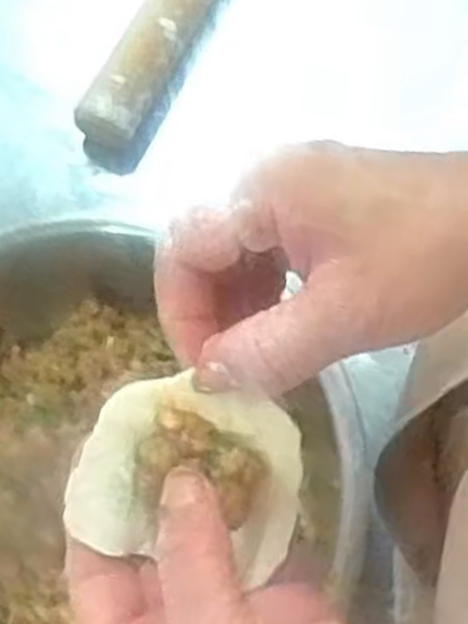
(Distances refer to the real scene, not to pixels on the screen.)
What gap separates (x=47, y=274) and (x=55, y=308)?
22mm

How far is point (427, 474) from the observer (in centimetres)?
36.5

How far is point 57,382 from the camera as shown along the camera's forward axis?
0.488 m

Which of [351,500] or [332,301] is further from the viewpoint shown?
[351,500]

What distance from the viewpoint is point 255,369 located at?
26.8 cm

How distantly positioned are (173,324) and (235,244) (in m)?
0.032

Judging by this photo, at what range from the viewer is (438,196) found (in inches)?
10.29

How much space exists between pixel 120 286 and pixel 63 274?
3.4 centimetres

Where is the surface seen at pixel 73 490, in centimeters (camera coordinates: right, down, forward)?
(-5.0, 5.5, 30.3)

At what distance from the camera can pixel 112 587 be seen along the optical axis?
300 mm

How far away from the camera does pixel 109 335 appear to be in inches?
19.77

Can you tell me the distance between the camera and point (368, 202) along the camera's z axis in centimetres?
26.0

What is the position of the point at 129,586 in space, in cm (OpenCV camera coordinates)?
(-3.2, 8.4, 30.3)

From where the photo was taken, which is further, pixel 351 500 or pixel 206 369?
pixel 351 500

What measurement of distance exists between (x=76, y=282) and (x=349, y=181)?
1.029 feet

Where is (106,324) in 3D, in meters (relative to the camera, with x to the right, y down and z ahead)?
(-0.070, 0.006, 0.520)

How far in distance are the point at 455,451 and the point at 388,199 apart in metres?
0.139

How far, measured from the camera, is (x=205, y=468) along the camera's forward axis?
0.966 ft

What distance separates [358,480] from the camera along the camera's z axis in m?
0.439

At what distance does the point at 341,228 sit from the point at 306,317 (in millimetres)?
27
